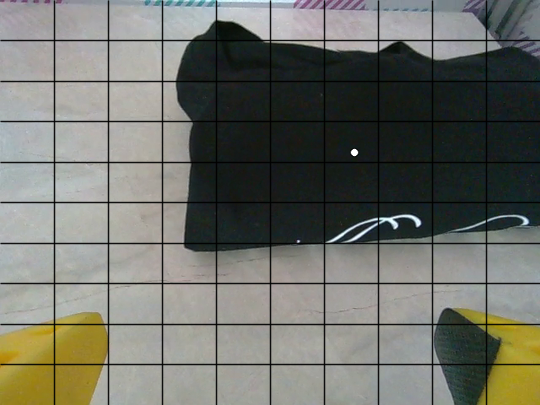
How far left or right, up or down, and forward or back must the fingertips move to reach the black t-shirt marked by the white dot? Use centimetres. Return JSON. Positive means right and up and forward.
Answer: {"right_cm": 4.3, "up_cm": 2.2, "forward_cm": 9.4}
